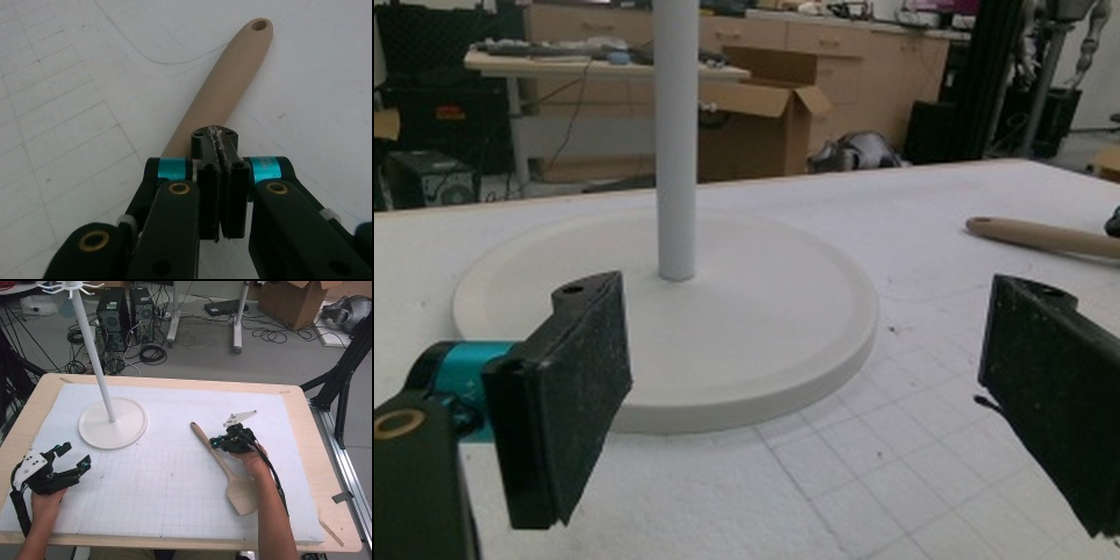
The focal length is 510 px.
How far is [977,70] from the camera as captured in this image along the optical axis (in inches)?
54.15

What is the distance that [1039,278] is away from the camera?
326 mm

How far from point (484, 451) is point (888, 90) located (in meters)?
3.52

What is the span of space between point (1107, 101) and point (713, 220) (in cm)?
514.1

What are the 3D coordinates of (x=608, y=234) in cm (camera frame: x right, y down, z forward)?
(-8.6, -2.8, 31.4)

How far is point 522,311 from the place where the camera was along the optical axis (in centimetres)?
23.2

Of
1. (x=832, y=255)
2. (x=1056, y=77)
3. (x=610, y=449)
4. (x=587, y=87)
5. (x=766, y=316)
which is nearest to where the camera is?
(x=610, y=449)

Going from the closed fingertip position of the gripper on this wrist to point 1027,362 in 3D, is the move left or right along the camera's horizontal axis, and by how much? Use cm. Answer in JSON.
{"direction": "right", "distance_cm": 3.8}

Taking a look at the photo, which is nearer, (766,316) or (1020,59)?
(766,316)

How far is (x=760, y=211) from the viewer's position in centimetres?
40.6

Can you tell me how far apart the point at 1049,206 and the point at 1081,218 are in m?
0.03

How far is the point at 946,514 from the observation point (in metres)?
0.16

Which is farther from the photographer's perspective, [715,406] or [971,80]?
[971,80]

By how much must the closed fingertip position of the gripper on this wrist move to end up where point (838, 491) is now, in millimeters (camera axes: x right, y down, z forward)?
(18, 62, 52)

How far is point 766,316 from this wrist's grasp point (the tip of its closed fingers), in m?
0.13

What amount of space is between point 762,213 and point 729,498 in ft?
0.89

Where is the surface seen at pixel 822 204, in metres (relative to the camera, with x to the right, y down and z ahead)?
(0.065, -0.065, 0.433)

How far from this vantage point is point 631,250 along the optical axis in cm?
29.6

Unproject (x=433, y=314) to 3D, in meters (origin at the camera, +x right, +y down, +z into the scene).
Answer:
(-0.150, 0.016, 0.244)

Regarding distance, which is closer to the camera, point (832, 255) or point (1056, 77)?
point (832, 255)

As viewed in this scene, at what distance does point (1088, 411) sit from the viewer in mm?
73

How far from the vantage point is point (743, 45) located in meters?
2.68

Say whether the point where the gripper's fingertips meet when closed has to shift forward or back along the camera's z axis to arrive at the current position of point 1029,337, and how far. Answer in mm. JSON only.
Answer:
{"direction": "back", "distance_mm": 25}

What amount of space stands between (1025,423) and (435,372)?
99mm

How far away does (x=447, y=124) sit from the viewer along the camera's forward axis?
2415mm

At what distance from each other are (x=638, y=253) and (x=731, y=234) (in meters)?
0.06

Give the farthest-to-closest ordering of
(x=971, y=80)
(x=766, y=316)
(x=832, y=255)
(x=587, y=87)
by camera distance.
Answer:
1. (x=587, y=87)
2. (x=971, y=80)
3. (x=832, y=255)
4. (x=766, y=316)
